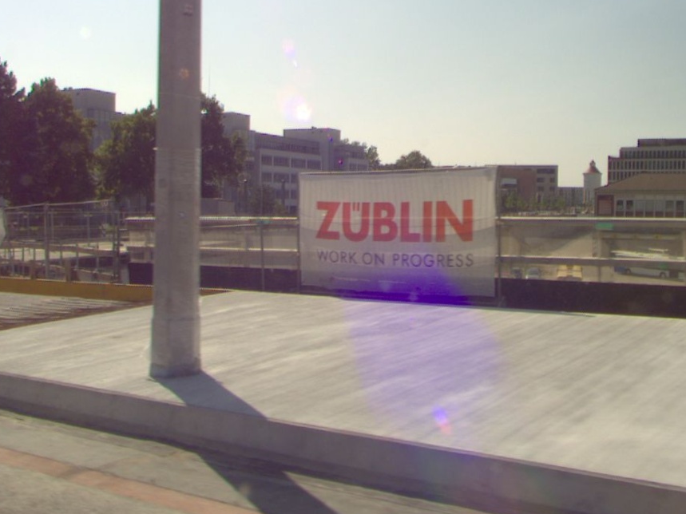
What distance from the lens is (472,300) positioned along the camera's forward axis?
10908 mm

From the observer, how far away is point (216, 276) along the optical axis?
13.6 meters

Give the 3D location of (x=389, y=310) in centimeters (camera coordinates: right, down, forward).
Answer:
(59, 64, 990)

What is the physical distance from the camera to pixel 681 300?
9.39 meters

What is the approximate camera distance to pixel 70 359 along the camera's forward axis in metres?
7.35

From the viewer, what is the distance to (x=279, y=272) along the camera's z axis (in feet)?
42.1

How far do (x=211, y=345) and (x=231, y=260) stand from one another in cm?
562

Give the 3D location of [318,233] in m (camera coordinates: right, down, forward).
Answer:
(-0.38, -0.36, 12.32)

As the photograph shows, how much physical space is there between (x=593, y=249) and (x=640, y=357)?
3.22 meters

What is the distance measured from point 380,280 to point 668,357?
17.6 ft

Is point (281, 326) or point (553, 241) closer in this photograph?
point (281, 326)

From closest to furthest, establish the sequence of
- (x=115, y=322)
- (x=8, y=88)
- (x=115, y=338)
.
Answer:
(x=115, y=338)
(x=115, y=322)
(x=8, y=88)

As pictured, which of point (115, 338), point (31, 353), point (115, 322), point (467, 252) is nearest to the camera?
point (31, 353)

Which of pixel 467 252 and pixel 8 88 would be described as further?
pixel 8 88

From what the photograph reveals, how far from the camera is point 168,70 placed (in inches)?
252

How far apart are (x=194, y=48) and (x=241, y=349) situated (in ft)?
9.15

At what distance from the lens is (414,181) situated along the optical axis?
11292 millimetres

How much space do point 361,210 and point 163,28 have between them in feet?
19.0

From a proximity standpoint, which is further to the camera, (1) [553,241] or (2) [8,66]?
(2) [8,66]

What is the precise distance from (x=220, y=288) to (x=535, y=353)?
6834 mm

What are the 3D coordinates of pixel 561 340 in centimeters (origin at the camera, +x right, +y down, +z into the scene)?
(215, 78, 771)

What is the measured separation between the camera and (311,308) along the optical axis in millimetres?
10238

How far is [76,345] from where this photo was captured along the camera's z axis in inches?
317
